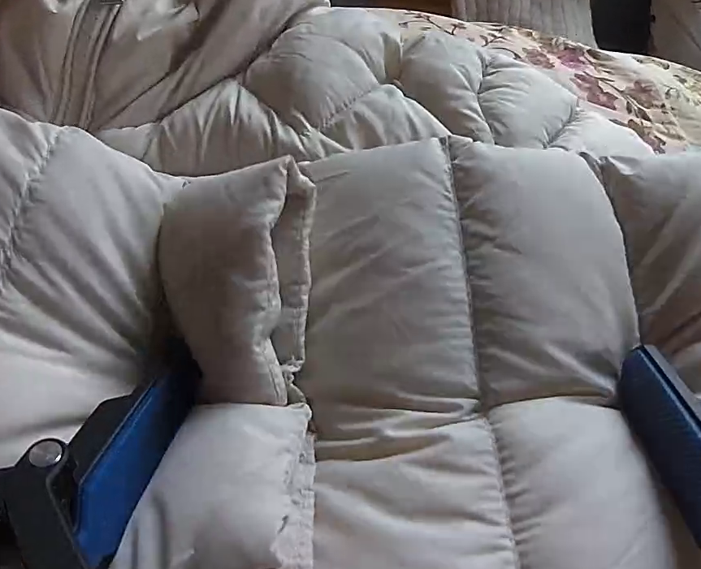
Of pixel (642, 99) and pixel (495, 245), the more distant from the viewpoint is pixel (642, 99).
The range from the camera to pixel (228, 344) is 10.0 centimeters.
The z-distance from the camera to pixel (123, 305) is 10.7 centimeters.
